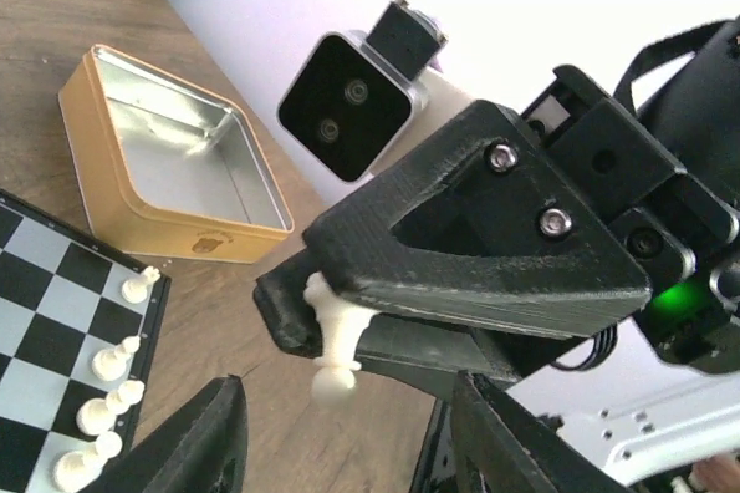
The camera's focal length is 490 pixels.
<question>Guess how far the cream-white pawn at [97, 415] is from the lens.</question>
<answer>About 0.26m.</answer>
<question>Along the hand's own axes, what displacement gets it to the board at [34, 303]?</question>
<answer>Shift 0.19m left, 0.09m down and 0.17m forward.</answer>
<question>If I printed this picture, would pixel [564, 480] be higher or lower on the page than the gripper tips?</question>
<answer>Pixel [564, 480] is lower in the picture.</answer>
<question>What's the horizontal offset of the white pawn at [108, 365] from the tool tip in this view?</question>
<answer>Around 0.14m left.</answer>
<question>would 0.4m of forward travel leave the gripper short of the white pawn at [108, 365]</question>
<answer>No</answer>
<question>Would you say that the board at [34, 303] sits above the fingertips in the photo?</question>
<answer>Yes.</answer>
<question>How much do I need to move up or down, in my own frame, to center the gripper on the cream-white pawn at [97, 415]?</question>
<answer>About 0.13m down.</answer>
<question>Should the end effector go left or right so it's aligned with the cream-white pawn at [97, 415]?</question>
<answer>Left, as far as I can tell.</answer>
